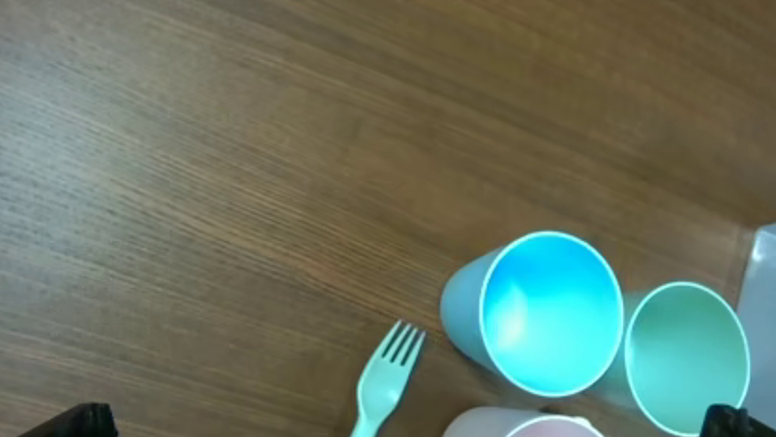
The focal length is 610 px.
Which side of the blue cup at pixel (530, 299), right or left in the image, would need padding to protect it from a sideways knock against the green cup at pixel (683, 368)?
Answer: right
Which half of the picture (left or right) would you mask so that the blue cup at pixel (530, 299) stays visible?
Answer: left
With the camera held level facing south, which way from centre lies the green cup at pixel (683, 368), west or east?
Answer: west
